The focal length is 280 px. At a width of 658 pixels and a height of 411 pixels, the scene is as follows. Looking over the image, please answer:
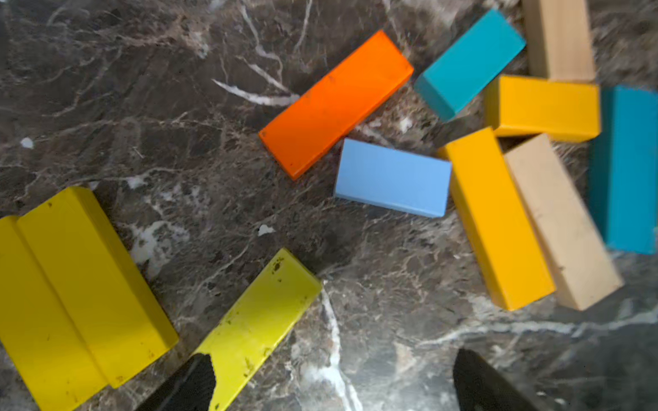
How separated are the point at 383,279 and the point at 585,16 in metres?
0.19

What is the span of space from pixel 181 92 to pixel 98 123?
0.157 feet

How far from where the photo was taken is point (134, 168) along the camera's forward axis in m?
0.16

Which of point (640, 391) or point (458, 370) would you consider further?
point (640, 391)

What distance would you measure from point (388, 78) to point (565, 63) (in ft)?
0.35

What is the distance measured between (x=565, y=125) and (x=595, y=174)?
0.122ft

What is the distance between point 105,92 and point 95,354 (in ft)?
0.42

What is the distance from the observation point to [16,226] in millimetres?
137

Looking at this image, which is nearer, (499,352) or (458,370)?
(458,370)

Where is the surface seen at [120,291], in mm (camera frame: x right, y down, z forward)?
(-100, 39, 138)

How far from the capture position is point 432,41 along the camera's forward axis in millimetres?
176

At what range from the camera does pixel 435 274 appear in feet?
0.54

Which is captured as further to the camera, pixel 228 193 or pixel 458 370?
pixel 228 193

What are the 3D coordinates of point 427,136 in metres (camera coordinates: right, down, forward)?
(0.059, -0.039, 0.170)

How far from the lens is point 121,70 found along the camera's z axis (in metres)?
0.16

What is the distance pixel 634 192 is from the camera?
16.2 cm

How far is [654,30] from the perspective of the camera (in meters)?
0.19

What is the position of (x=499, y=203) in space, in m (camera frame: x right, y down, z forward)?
(0.093, -0.001, 0.155)

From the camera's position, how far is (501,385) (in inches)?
2.92

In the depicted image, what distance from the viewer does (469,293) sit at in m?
0.16

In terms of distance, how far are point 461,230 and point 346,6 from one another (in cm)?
14.5
